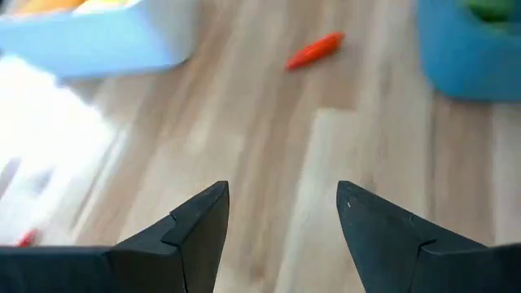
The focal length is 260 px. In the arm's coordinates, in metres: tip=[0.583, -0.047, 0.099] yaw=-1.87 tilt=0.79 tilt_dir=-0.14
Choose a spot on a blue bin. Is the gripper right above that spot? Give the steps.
Blue bin: pixel (469, 52)
Going straight down, the gripper lands at: (298, 228)
Offset right in the image ≈ 0.112 m
Offset up in the image ≈ 0.091 m
Image right, in the arm's axes = (cos(yaw), sin(yaw)) = (cos(-1.87), sin(-1.87)) = (-0.295, -0.956)
Image up, in the arm's axes = (-sin(yaw), cos(yaw)) = (0.956, -0.295)
Move = offset right × image right + offset up × image up = 0.112 × (-0.295, -0.956) + 0.091 × (0.956, -0.295) = (0.054, -0.134) m
Goal = tip + move = (0.583, -0.047) + (0.054, -0.134) = (0.637, -0.181) m
Length of the move = √(0.054² + (-0.134)²) = 0.144 m
Lined up (within 0.02 m)? 0.144 ≥ 0.02, so no
